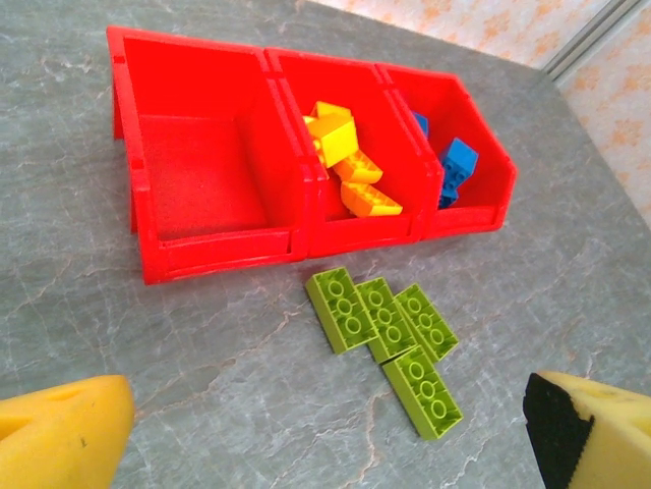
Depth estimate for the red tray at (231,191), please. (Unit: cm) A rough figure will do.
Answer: 35 cm
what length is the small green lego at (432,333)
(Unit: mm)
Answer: 63 mm
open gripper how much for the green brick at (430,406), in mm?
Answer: 37 mm
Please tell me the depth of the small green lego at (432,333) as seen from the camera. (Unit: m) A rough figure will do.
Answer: 0.35 m
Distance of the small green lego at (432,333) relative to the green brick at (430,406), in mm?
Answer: 65 mm
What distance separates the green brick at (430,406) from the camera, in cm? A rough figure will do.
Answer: 30 cm
